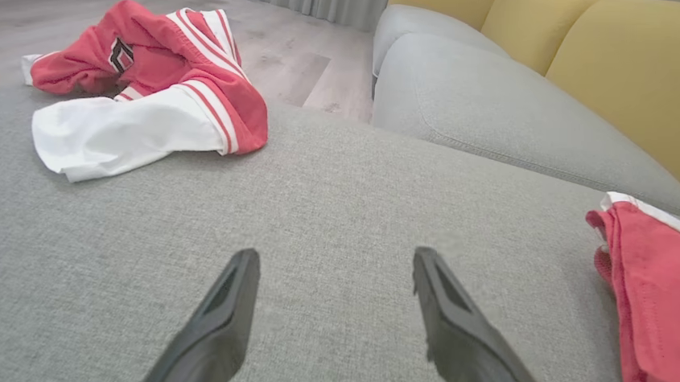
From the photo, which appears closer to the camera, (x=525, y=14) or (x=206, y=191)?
(x=206, y=191)

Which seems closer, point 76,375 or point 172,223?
point 76,375

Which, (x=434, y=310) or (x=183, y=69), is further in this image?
(x=183, y=69)

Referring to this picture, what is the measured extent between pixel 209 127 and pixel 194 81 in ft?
0.141

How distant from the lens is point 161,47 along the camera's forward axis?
322 mm

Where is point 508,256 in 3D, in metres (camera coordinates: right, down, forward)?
(0.116, 0.045, 0.270)

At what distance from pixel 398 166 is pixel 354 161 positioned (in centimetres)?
4.2

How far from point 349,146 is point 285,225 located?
0.148 meters

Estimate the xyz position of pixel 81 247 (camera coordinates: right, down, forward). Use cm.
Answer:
(-13.0, 2.8, 19.2)

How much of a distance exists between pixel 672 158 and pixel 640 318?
0.849m

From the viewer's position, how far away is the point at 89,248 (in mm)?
193

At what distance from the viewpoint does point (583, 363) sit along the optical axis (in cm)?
20.4

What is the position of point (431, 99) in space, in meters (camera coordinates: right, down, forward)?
(0.173, -0.172, 0.763)

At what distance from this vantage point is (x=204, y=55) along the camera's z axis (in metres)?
0.310

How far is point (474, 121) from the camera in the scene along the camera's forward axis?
0.673m

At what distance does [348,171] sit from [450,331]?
24.7cm

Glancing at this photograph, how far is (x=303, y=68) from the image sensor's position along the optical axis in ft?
6.603

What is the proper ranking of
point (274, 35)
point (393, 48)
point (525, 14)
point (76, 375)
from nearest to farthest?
point (76, 375)
point (393, 48)
point (525, 14)
point (274, 35)

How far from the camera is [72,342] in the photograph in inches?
6.01

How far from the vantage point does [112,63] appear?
33.0cm

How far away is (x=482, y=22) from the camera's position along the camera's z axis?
8.597 ft

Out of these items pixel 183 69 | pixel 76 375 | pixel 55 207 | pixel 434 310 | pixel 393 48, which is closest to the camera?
pixel 434 310

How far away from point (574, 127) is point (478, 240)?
24.11 inches
